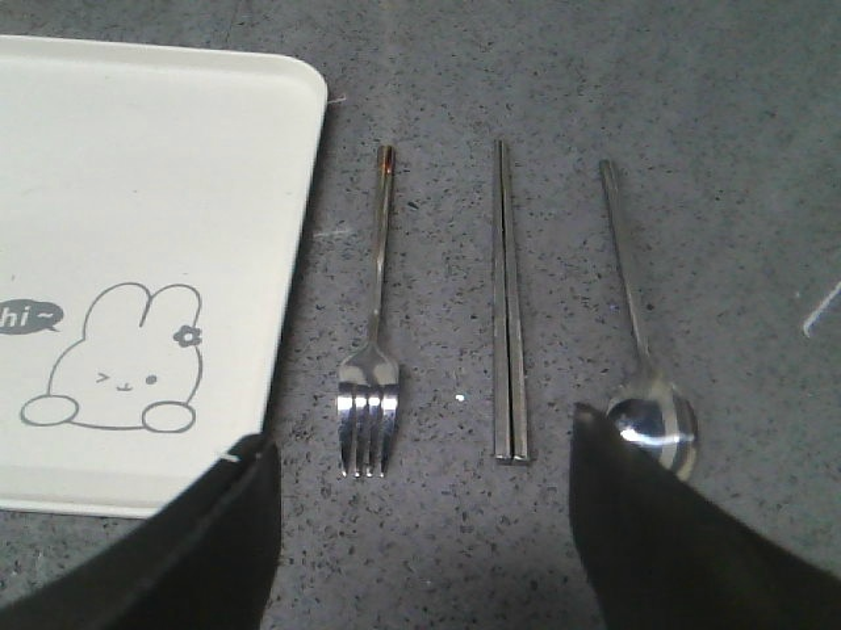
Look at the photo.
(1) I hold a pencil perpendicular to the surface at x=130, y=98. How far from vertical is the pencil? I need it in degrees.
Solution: 1 degree
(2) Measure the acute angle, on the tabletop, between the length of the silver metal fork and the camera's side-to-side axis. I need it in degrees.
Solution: 89 degrees
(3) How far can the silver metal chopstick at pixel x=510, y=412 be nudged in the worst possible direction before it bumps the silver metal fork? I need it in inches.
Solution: 1.6 in
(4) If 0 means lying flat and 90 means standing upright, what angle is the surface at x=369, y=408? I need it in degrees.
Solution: 9 degrees
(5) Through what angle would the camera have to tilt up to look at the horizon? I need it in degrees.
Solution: 56 degrees
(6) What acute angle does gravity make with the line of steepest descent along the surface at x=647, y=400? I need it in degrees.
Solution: 87 degrees
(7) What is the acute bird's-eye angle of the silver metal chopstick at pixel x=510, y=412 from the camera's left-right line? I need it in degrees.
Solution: 86 degrees
